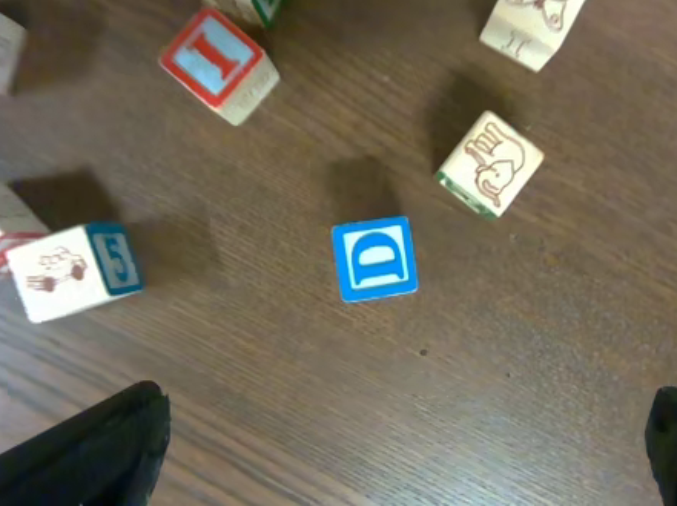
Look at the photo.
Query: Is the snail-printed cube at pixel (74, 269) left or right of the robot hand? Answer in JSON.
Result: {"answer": "left"}
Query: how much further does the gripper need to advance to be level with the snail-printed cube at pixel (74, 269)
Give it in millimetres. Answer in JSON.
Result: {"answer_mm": 90}
